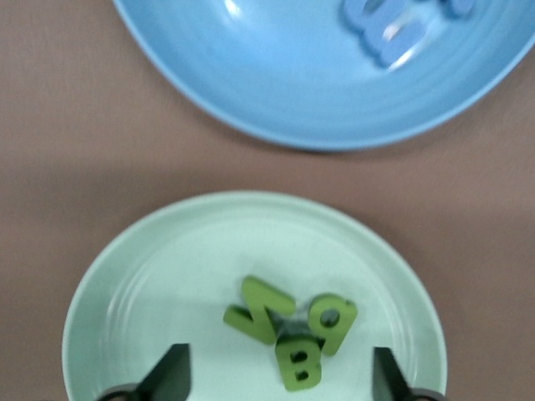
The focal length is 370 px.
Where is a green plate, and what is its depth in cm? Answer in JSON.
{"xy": [160, 288], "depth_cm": 19.4}
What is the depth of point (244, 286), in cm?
18.8
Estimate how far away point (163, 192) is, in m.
0.19
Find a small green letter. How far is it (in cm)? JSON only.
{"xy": [298, 353], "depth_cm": 19.8}
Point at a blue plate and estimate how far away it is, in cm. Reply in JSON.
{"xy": [277, 68], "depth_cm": 16.5}
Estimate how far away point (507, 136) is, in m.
0.18
